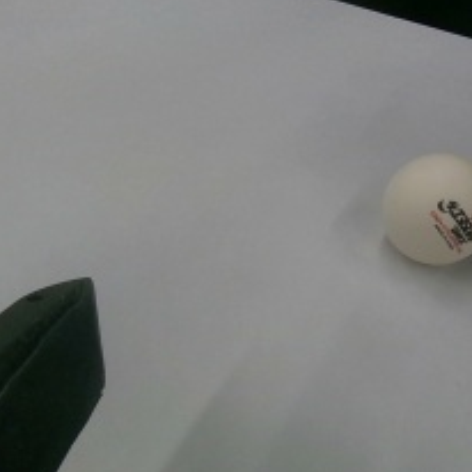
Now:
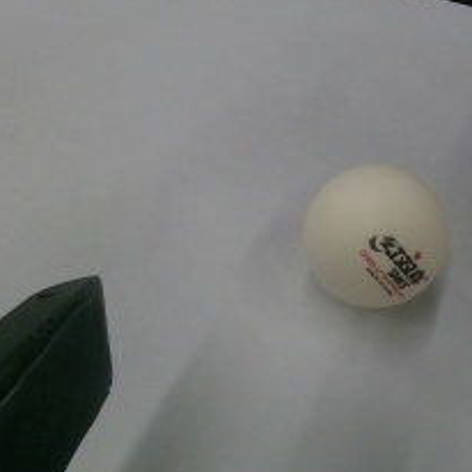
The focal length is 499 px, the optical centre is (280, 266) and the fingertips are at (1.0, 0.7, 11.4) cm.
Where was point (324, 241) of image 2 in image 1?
[400, 207]
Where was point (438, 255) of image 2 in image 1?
out of view
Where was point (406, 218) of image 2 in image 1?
[467, 190]
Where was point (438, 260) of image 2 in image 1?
out of view
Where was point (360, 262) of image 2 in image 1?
[430, 220]
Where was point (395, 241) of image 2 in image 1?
[457, 205]
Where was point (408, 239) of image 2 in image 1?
[468, 205]
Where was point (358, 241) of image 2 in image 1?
[429, 204]
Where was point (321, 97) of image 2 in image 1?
[387, 114]
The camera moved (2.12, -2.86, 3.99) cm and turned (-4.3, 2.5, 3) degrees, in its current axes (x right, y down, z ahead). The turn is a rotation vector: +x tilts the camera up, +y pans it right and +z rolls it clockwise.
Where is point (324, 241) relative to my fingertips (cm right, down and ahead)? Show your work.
In image 1: (400, 207)
Lens distortion: small
Without the rotation = (400, 207) rotated by (4.3, -2.5, -3) degrees = (374, 164)
Parallax in y = 164 - 241 = -77 px
Pixels from centre = 164 - 266 = -102 px
Depth = (focal length × move down - pixels from centre × move ahead) / parallax = (499 × (-2.86) - (-102) × 3.99) / (-77) = (-1427.14 - (-406.98)) / (-77) = -1020.16 / (-77) = 13.2 cm
Right of the camera = (x - centre x) × depth / focal length = (324 - 280) × 13.2 / 499 = 1.2 cm
Down from the camera = (y - centre y) × depth / focal length = (241 - 266) × 13.2 / 499 = -0.7 cm
From the fingertips = (right, down, depth) - fingertips = (1.2, -0.7, 13.2) - (1.0, 0.7, 11.4) = (0.2, -1.4, 1.8) cm
Is that point where the fingertips would close? no
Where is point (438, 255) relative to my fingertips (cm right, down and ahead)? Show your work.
In image 1: out of view, so can't triangulate
Depth ≈ 12.9 cm
Right of the camera = (x - centre x) × depth / focal length = (438 - 280) × 12.9 / 499 = 4.1 cm
Down from the camera = (y - centre y) × depth / focal length = (255 - 266) × 12.9 / 499 = -0.3 cm
From the fingertips = (right, down, depth) - fingertips = (4.1, -0.3, 12.9) - (1.0, 0.7, 11.4) = (3.1, -1.0, 1.5) cm
Is that point where the fingertips would close? no
